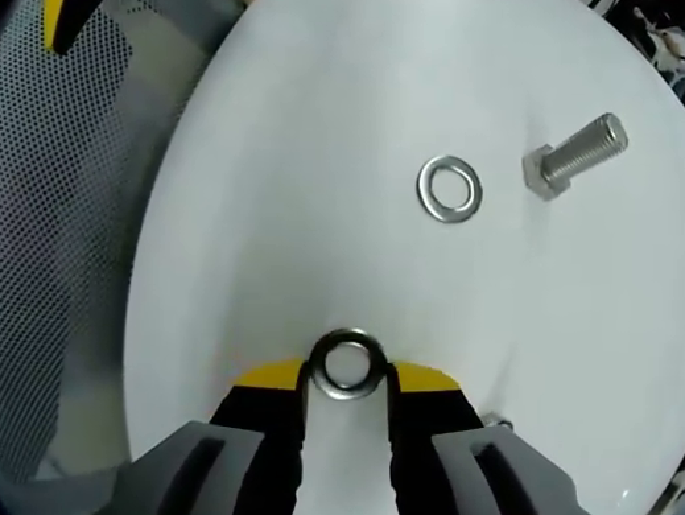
Please report the distance between the lens and the surface at [190, 390].
[1] 6 cm
[2] 12 cm
-> [2]
Depth of the surface at [232, 15] from the viewer?
[1] 7 cm
[2] 14 cm
[3] 4 cm
-> [2]
Is the camera more than 20 cm away from the surface at [387, 106]?
[1] Yes
[2] No
-> [2]
The surface at [441, 326] is how far from the camera?
[1] 27 cm
[2] 13 cm
[3] 6 cm
[4] 59 cm
-> [2]
Please tell me the depth of the surface at [236, 37] as seen from the camera.
[1] 7 cm
[2] 14 cm
-> [2]
Estimate the camera's range to the surface at [482, 86].
[1] 8 cm
[2] 14 cm
-> [2]
In this picture, how far from the camera is the surface at [228, 156]?
[1] 7 cm
[2] 4 cm
[3] 13 cm
-> [3]
